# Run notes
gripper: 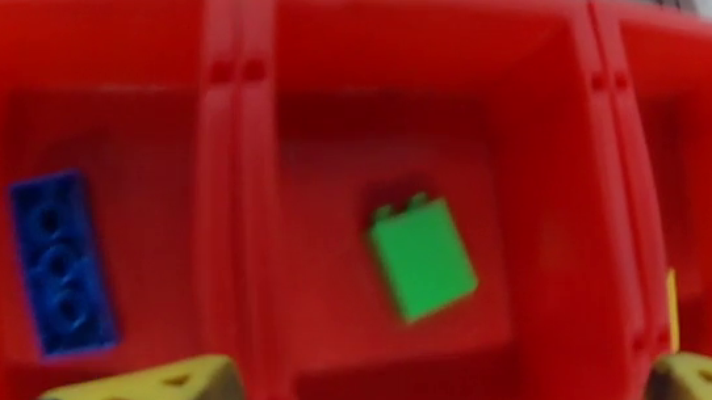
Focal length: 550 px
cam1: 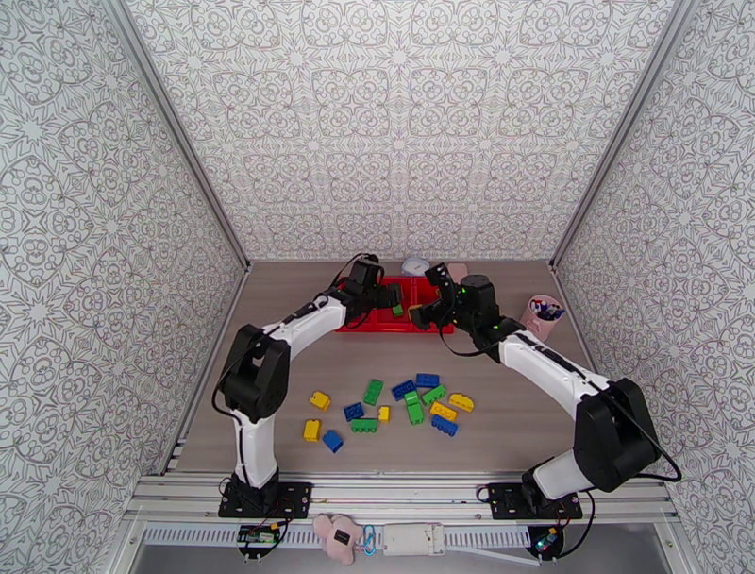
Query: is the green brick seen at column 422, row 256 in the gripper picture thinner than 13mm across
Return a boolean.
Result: False
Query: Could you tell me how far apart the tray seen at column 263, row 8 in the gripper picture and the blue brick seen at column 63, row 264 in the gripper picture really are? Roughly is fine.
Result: 117mm.
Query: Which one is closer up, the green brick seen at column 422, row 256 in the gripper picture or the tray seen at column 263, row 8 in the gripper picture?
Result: The tray.
